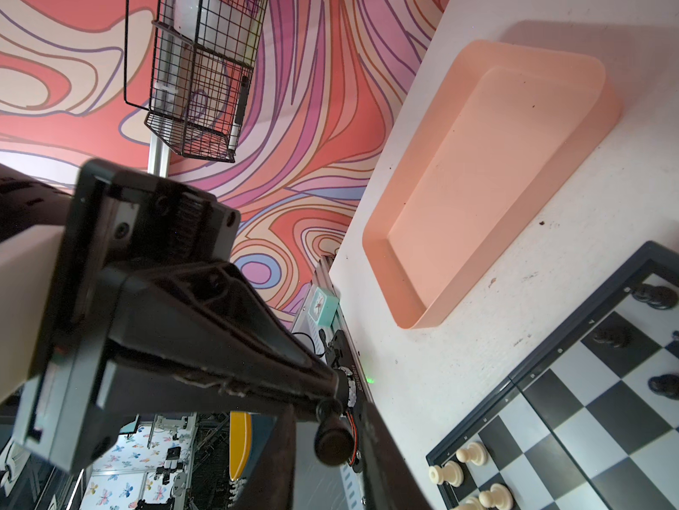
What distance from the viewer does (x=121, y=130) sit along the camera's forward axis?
0.475 metres

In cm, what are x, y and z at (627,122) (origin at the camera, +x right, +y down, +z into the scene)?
(21.0, -9.0, 22.2)

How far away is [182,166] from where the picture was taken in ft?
1.748

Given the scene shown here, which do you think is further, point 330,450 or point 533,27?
point 533,27

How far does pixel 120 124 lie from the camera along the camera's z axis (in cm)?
46.9

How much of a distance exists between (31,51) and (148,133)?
166 millimetres

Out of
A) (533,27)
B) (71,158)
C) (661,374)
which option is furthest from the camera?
(71,158)

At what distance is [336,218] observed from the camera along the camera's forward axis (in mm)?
667

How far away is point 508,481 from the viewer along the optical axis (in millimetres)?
226

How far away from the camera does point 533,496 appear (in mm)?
210

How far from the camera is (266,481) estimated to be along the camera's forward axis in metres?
0.062

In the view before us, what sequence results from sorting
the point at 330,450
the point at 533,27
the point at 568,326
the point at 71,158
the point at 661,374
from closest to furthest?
the point at 330,450
the point at 661,374
the point at 568,326
the point at 533,27
the point at 71,158

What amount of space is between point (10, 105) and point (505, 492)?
0.766 metres

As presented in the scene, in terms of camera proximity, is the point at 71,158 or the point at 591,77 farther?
the point at 71,158

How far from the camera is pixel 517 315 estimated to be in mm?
265

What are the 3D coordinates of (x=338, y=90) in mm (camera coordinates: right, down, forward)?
(-4, -284, 533)

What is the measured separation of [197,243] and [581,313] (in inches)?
9.67

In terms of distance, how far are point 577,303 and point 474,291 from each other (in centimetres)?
8.9

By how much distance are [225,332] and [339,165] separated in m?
0.547

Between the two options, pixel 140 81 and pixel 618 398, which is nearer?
pixel 618 398

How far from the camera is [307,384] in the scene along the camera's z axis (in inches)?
4.13

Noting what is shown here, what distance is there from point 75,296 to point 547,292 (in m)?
0.303

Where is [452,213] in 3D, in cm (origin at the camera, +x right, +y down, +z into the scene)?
(13.4, -4.6, 35.3)
